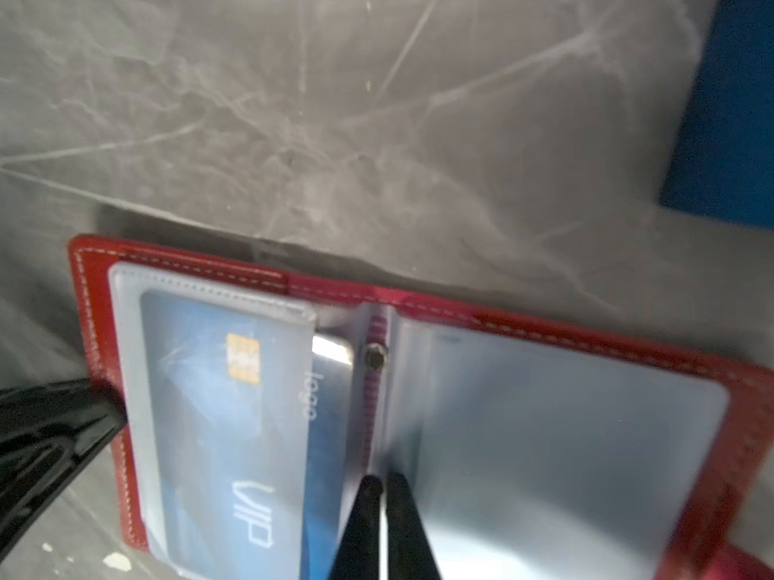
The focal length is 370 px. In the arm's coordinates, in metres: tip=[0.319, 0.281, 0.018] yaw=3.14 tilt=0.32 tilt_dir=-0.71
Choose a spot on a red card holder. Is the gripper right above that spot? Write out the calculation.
Red card holder: pixel (759, 389)
Going straight down, the gripper lands at: (373, 488)
Gap right in the image ~ 0.077 m
Gap up in the image ~ 0.038 m
Image right, in the arm's axes = (cos(yaw), sin(yaw)) = (cos(3.14), sin(3.14)) = (-1.000, 0.002)
Image up, in the arm's axes = (-sin(yaw), cos(yaw)) = (-0.002, -1.000)
Move = gap right * image right + gap up * image up = 0.077 * (-1.000, 0.002) + 0.038 * (-0.002, -1.000) = (-0.077, -0.038) m
Goal = tip + move = (0.319, 0.281) + (-0.077, -0.038) = (0.242, 0.243) m
Distance to move = sqrt((-0.077)**2 + (-0.038)**2) = 0.086 m
Lined up (within 0.02 m)? 0.086 >= 0.02, so no
